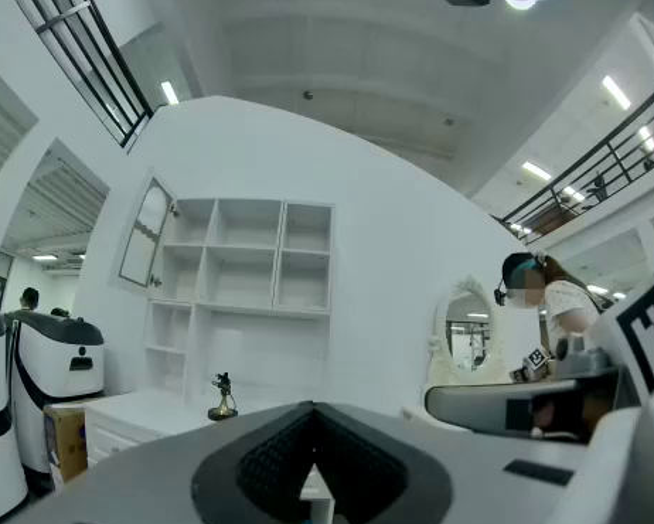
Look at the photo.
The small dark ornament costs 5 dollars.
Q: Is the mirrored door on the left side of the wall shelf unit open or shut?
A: Open
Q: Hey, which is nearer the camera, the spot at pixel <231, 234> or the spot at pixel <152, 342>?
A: spot at pixel <152, 342>
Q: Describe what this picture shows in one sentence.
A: A wide-angle view of a bright white room with a wall shelf unit, an ornate mirror, a person wearing a cap on the right, and dark gripper jaws at the bottom.
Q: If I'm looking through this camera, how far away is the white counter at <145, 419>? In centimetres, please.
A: 48.4
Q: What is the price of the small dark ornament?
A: 5 dollars
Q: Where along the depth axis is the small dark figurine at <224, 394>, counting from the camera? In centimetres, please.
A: 72.3
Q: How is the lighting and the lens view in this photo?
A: The room is brightly lit, and the wide-angle lens makes straight lines look curved.
